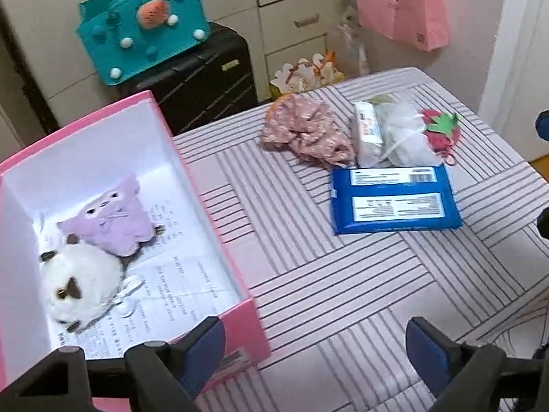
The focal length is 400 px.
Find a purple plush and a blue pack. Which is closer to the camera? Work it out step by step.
Purple plush: pixel (114, 222), depth ≈ 35.8 cm
Blue pack: pixel (369, 200), depth ≈ 39.8 cm
Compare the depths: 35.8 < 39.8
Closer: purple plush
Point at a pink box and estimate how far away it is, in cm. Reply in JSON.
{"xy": [44, 183], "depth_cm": 37.7}
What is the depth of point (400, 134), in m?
0.409
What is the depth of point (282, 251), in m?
0.385
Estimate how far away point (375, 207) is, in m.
0.393
